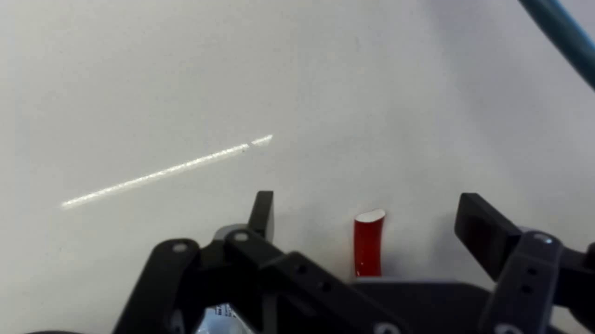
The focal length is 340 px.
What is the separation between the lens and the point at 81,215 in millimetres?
201

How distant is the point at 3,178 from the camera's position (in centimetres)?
19.6

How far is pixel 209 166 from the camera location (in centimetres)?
19.5

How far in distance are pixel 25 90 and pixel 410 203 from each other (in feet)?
0.730

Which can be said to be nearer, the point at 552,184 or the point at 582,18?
the point at 582,18

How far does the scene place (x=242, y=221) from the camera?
20.3 cm

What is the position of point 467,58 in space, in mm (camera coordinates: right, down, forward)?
(89, -58, 181)

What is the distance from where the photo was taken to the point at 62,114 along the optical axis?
0.187m

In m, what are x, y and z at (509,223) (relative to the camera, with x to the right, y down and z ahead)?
(0.078, 0.021, 0.127)

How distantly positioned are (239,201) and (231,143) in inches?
1.35

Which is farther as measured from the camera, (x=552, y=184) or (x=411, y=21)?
(x=552, y=184)

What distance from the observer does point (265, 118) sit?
0.619 ft

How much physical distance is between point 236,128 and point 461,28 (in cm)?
13.0

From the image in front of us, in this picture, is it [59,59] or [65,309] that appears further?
[65,309]

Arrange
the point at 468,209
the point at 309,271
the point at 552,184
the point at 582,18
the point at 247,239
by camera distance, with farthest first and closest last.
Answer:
the point at 552,184, the point at 582,18, the point at 468,209, the point at 247,239, the point at 309,271

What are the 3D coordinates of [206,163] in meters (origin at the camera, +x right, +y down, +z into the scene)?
(-0.053, -0.003, 0.195)

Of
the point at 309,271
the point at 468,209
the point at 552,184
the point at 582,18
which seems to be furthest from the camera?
the point at 552,184

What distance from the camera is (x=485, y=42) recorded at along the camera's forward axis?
0.179 meters

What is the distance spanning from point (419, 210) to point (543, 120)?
0.272ft

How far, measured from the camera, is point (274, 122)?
18.9 cm

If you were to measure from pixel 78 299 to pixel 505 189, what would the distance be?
0.880ft

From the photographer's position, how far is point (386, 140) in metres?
0.192

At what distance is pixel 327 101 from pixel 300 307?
126 millimetres
